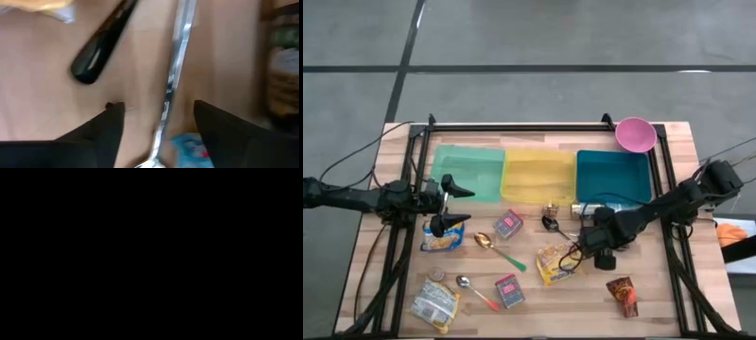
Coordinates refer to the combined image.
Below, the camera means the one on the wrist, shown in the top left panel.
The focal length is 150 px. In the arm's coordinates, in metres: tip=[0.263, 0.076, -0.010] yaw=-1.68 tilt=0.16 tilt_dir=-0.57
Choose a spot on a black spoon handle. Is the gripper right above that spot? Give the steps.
Black spoon handle: pixel (100, 46)
Where the gripper would land: (162, 107)
Offset right in the image ≈ -0.041 m
Offset up in the image ≈ 0.043 m
Image right, in the arm's axes = (cos(yaw), sin(yaw)) = (cos(-1.68), sin(-1.68)) = (-0.109, -0.994)
Image up, in the arm's axes = (-sin(yaw), cos(yaw)) = (0.994, -0.109)
Move = offset right × image right + offset up × image up = -0.041 × (-0.109, -0.994) + 0.043 × (0.994, -0.109) = (0.047, 0.036) m
Target = tip + move = (0.263, 0.076) + (0.047, 0.036) = (0.310, 0.112) m
Distance to move = √(0.047² + 0.036²) = 0.059 m
Lined up (within 0.02 m)? 0.059 ≥ 0.02, so no
